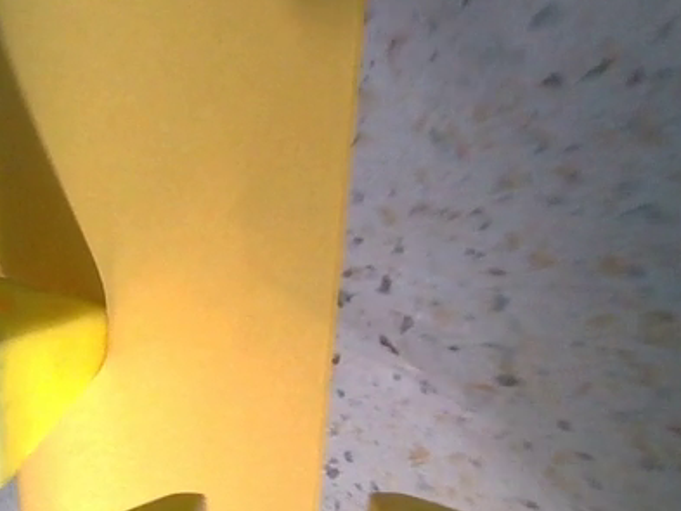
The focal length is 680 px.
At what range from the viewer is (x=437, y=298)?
0.107m

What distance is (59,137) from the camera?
14.6 cm

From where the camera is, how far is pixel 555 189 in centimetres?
9.3

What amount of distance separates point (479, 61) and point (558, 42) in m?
0.011

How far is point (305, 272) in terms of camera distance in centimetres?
12.2

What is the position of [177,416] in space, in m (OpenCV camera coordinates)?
(-0.035, 0.035, 0.142)

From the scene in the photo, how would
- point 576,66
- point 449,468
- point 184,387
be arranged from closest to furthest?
point 576,66 < point 449,468 < point 184,387

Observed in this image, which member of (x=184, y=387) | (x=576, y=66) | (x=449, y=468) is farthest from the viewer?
(x=184, y=387)

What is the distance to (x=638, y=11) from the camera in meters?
0.084

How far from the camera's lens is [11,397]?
113 mm

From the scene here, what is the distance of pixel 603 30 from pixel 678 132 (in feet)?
0.050

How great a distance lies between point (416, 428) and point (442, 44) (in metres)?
0.061

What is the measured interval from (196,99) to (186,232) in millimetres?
26

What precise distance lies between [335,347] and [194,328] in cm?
3.1

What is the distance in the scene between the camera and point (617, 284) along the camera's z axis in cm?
9.1

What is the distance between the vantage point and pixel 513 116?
0.095m

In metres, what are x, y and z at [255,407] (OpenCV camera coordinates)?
(-0.017, 0.030, 0.133)

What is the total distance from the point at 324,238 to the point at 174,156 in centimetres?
3.6

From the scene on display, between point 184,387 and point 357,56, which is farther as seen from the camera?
point 184,387

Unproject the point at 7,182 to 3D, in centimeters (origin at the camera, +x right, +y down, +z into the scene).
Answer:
(-8.1, -1.8, 15.8)

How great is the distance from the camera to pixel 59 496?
0.169m

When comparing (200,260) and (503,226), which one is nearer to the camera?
(503,226)

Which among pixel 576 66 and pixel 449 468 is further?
pixel 449 468
